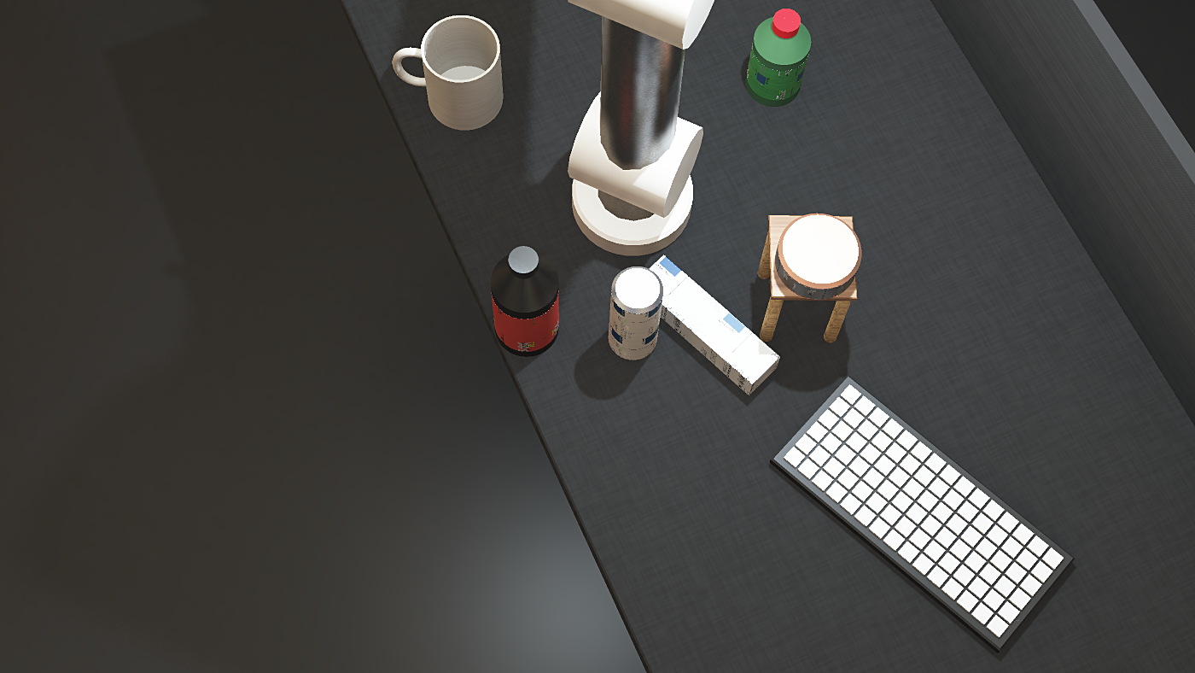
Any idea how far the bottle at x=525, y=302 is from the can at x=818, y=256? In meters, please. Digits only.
0.30
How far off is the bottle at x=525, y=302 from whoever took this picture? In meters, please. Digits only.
1.66
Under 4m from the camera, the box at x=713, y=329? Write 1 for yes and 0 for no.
1
